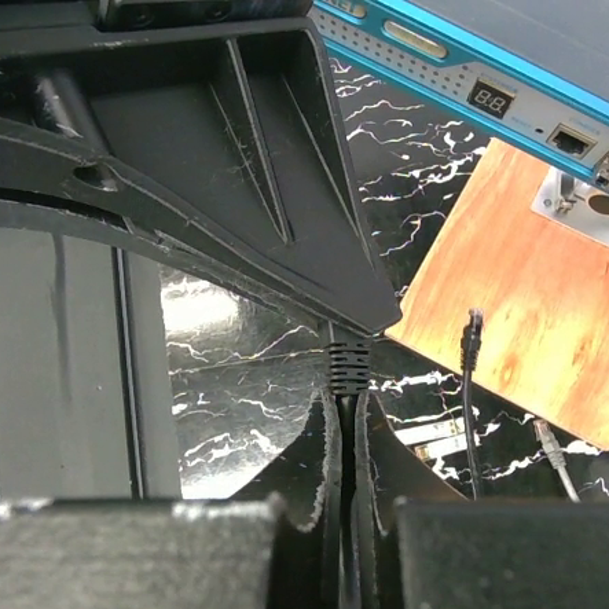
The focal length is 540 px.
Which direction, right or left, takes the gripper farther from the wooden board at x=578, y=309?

Left

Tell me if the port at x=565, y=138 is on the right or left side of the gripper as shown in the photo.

Right

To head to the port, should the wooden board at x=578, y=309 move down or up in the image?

Up

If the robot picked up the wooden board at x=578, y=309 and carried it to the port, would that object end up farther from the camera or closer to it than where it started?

Closer

